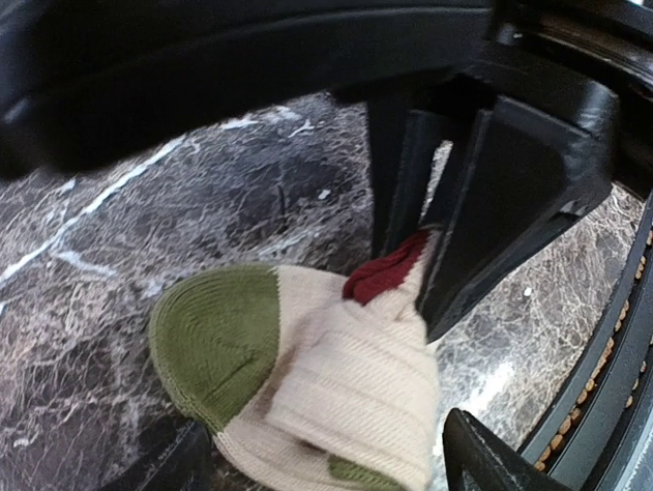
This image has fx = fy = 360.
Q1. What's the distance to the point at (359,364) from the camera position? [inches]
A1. Close to 3.2 inches.

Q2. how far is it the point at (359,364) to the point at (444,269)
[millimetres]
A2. Straight line: 31 millimetres.

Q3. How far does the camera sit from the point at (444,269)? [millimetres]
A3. About 83 millimetres.

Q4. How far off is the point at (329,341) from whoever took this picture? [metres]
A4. 0.090 metres, roughly.

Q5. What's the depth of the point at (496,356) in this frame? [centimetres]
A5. About 12.8 centimetres.

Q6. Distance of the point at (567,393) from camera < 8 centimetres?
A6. no

